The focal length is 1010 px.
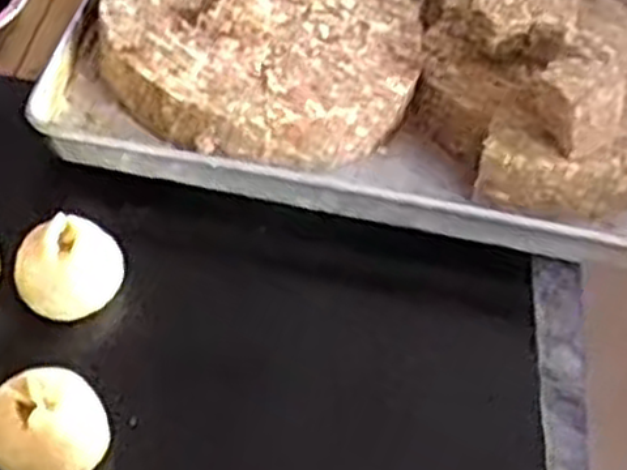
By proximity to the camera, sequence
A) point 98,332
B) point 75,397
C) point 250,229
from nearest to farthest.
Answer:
point 75,397 → point 98,332 → point 250,229

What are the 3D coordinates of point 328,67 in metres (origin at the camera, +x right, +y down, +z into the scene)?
(0.014, -0.153, 0.923)

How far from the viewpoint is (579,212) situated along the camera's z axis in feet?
2.963

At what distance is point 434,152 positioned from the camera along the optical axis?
3.082 feet

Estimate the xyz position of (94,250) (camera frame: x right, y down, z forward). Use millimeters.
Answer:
(-166, 12, 759)

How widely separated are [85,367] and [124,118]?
261mm

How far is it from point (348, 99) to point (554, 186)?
0.188 meters

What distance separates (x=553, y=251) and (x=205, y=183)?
0.288 metres

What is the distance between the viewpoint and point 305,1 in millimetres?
1002

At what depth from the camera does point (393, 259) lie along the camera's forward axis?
0.883m

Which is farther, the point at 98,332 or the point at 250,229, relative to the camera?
the point at 250,229

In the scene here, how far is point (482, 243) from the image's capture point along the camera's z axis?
86.6 cm

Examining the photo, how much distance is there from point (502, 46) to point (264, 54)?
0.221 m

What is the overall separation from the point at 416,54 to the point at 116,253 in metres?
0.368

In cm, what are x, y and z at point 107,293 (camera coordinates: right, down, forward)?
(-15.6, 4.4, 76.2)

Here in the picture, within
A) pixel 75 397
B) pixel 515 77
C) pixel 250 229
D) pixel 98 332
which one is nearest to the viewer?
pixel 75 397

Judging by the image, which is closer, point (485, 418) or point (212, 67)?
point (485, 418)

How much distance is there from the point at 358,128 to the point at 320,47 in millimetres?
102

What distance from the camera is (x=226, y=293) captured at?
829 millimetres

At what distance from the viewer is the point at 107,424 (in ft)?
2.285

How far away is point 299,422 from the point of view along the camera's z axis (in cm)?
76.7

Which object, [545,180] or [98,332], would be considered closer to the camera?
[98,332]

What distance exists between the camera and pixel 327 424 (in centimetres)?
77.2
